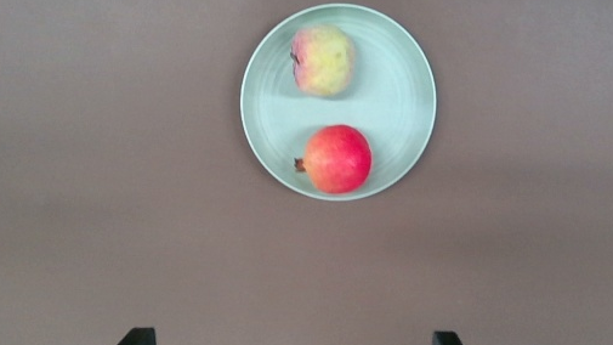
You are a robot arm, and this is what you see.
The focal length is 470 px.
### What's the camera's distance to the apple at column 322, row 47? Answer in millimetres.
The camera is 485 mm from the apple at column 322, row 47.

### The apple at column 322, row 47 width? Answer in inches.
I'd estimate 2.5 in.

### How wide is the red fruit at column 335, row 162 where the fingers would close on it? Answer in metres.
I'd say 0.078 m.

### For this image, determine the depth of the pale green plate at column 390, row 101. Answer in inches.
Roughly 22.3 in.

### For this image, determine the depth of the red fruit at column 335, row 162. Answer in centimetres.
That's 51.9 cm.

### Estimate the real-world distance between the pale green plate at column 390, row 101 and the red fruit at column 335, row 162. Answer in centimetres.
Best guess: 10.9 cm.

